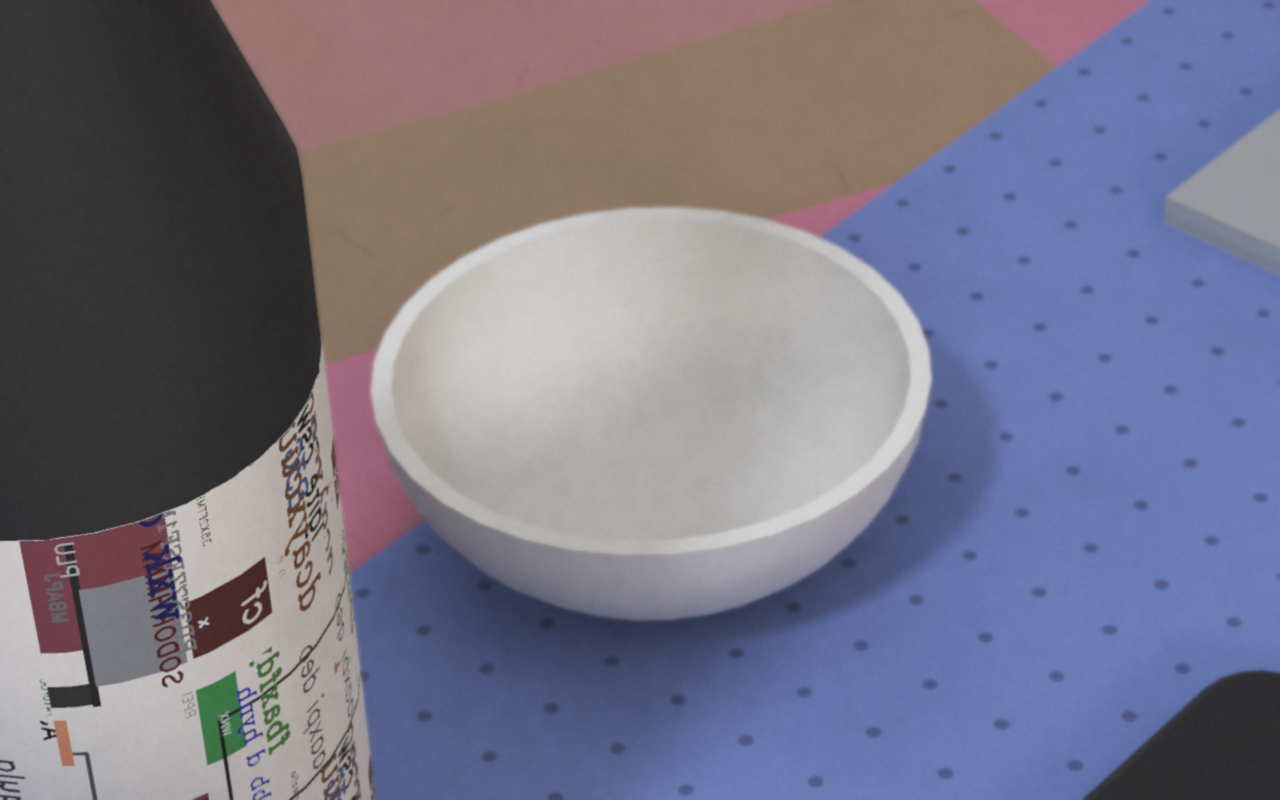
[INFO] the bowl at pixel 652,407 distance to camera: 566 mm.
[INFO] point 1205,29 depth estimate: 654 mm.
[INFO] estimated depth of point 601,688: 523 mm.
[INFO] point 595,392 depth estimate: 566 mm.
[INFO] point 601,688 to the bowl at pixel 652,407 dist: 60 mm.
